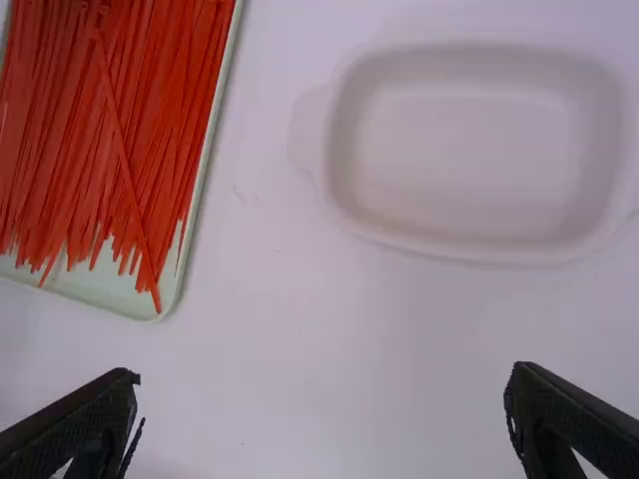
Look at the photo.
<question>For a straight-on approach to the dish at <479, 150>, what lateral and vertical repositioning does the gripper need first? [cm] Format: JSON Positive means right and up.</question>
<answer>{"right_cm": 11.3, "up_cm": 1.1}</answer>
